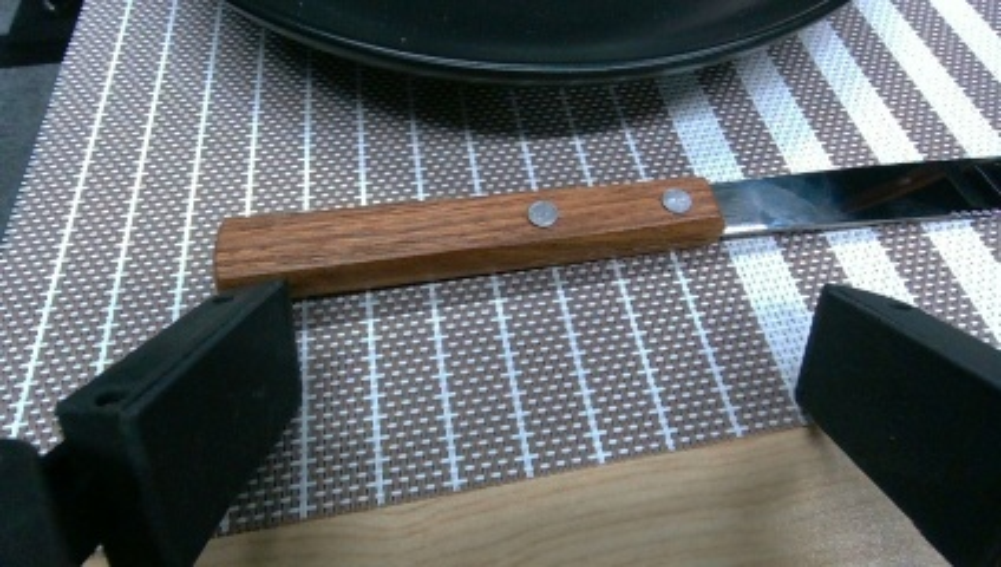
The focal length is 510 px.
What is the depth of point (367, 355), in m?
0.098
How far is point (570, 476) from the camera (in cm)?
8.8
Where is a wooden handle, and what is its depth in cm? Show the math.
Position in the image: (338, 251)
Edges: (216, 262), (720, 217)
Apparent span = sqrt((720 - 216)**2 + (262 - 217)**2) = 506 px
True span ~ 9.6 cm
Depth = focal length * true span / apparent span = 510 * 9.6 / 506 = 9.7 cm
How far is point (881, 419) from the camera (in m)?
0.070
